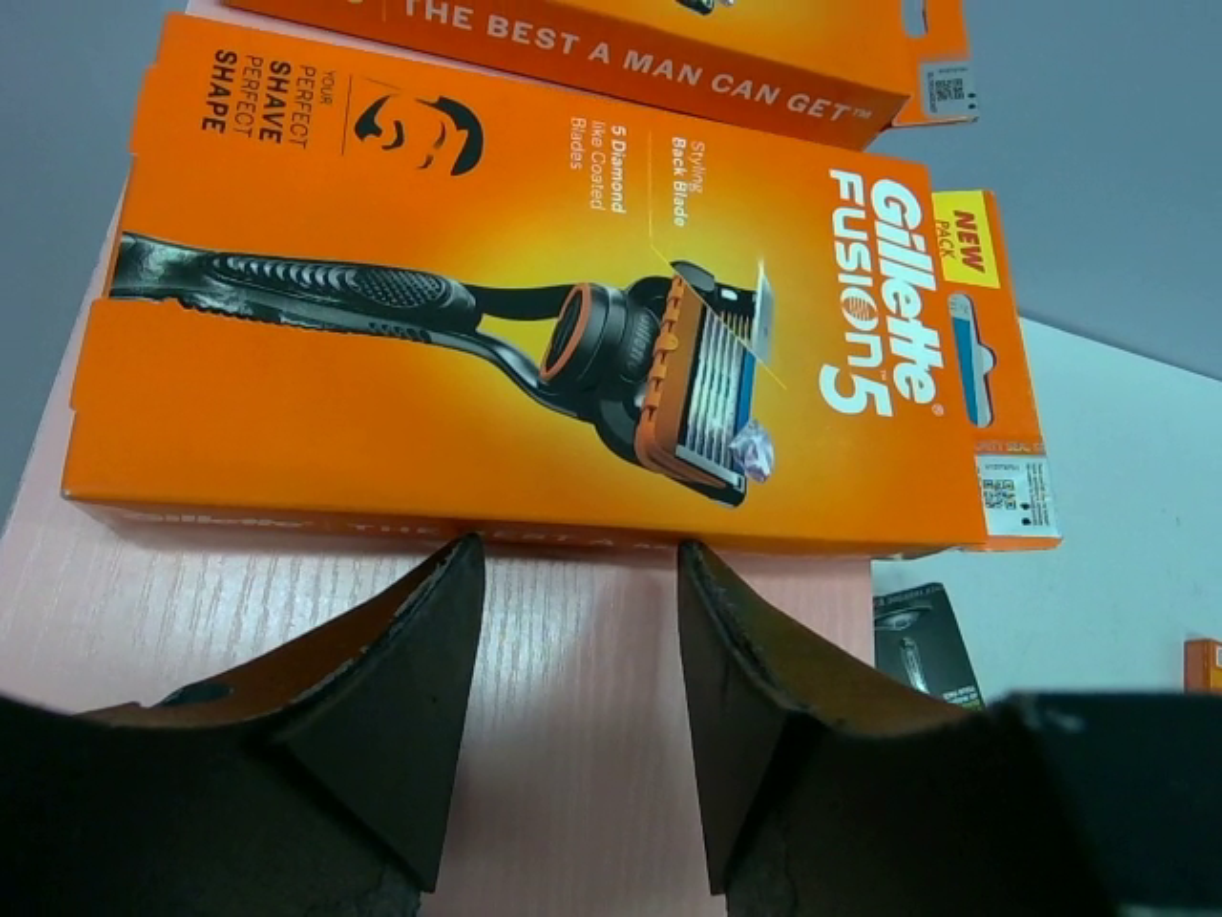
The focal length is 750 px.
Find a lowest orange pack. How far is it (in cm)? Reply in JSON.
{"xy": [417, 297], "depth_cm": 14.2}
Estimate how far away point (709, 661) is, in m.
0.106
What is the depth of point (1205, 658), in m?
0.642
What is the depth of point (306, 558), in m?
0.146
